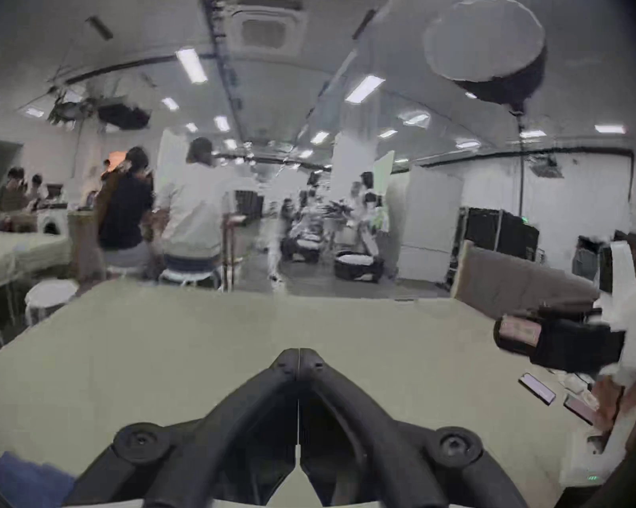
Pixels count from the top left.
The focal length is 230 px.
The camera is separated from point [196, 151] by 45.8 inches.
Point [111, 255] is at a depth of 37.7 inches.
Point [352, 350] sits 25.9 inches from the camera.
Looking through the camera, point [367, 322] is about 34.2 inches away.
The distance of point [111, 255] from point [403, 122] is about 320.9 inches.
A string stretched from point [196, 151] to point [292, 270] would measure 88.3 inches.
